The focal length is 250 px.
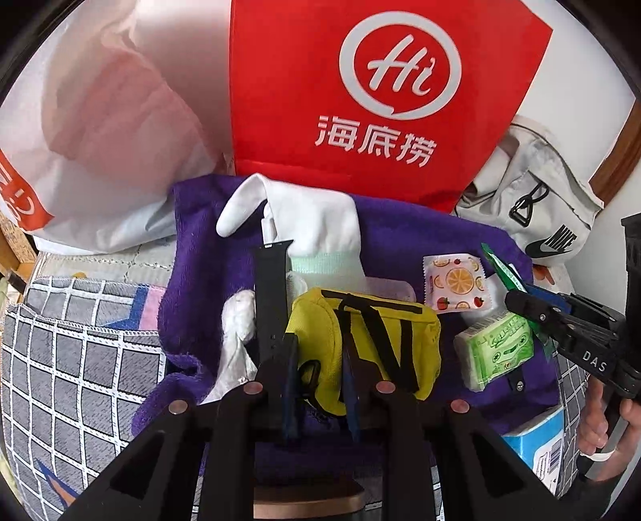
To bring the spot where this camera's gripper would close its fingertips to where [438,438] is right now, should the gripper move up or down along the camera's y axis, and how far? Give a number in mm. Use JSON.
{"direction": "down", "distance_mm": 18}

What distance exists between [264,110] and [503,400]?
0.323 meters

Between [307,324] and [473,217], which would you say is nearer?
[307,324]

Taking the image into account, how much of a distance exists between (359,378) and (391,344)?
58mm

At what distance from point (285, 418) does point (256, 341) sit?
8.8cm

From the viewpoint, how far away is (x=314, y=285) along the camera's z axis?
158 millimetres

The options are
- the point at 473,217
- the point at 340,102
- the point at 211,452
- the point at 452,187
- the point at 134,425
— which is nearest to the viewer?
the point at 211,452

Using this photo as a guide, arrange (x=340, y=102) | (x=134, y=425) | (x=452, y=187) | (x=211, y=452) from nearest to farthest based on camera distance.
(x=211, y=452), (x=134, y=425), (x=340, y=102), (x=452, y=187)

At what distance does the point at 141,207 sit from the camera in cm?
14.5

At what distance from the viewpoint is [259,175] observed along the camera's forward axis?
0.473 ft

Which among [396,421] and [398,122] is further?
[398,122]

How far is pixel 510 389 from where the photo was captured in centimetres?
17.0

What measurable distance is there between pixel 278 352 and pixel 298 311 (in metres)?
0.028

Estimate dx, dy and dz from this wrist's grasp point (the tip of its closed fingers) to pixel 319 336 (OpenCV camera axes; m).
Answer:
(0.001, -0.007, -0.015)

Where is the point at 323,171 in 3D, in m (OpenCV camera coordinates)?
(0.005, -0.089, 0.193)

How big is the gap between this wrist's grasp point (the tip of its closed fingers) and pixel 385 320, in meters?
0.044

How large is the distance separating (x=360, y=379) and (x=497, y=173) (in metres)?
0.273

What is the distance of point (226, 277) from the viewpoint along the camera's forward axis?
0.582 feet

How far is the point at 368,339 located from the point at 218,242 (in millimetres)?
128

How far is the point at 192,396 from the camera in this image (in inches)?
4.45

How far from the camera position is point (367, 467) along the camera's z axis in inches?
5.17

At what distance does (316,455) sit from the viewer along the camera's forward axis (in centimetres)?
12.8

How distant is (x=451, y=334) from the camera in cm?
19.1

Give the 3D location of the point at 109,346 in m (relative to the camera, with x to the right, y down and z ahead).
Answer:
(-0.163, 0.053, 0.138)

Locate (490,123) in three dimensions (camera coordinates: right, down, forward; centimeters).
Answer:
(14.4, -12.8, 13.4)

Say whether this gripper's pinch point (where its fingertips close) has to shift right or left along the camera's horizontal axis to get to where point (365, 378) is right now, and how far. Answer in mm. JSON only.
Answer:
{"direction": "right", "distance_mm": 19}

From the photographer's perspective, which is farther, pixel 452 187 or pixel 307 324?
pixel 452 187
